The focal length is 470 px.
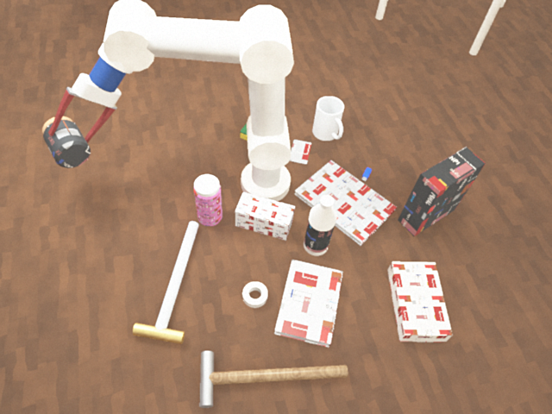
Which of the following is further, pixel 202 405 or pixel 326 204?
pixel 326 204

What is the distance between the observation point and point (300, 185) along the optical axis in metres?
1.32

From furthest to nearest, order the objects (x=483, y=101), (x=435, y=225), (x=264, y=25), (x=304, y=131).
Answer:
1. (x=483, y=101)
2. (x=304, y=131)
3. (x=435, y=225)
4. (x=264, y=25)

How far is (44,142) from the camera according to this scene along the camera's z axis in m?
1.35

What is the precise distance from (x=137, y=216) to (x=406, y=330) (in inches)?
28.60

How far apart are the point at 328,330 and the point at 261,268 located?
22.5 cm

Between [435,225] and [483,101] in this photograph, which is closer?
[435,225]

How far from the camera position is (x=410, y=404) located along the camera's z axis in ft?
3.26

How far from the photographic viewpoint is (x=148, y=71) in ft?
5.11

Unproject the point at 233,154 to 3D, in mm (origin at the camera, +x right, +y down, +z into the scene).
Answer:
(-125, -153, 1368)

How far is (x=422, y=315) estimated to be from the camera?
1.06 m

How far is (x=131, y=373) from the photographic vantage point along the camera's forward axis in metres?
1.00

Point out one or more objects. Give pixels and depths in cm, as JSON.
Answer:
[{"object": "jar", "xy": [208, 200], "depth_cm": 112.1}, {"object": "card", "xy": [300, 152], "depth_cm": 138.8}, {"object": "bottle", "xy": [320, 227], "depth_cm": 108.1}]

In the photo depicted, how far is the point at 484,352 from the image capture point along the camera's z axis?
1070mm

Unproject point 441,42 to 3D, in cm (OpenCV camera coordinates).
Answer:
(62.0, -61.7, 174.7)

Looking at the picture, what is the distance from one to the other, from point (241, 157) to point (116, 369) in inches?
25.99

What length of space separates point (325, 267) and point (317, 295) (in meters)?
0.08

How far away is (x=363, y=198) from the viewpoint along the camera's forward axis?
4.212 feet
